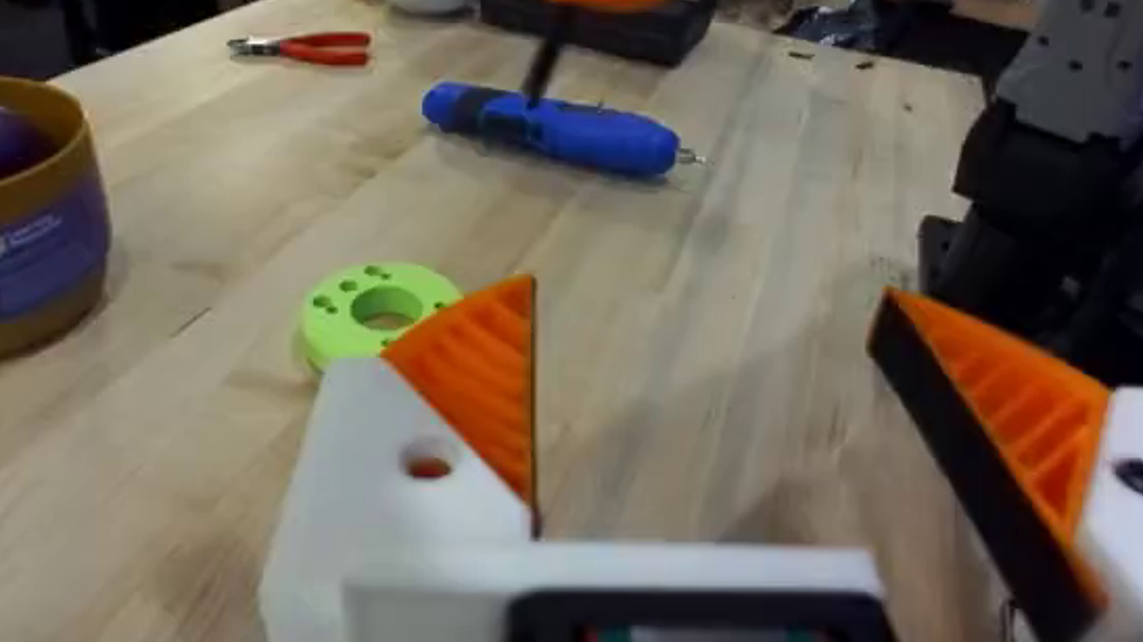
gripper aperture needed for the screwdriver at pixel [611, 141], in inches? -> 1.7 inches
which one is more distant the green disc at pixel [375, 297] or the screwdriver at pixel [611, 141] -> the screwdriver
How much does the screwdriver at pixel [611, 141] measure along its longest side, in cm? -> 23.6 centimeters
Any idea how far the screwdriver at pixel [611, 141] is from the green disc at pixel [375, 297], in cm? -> 23.7 centimeters
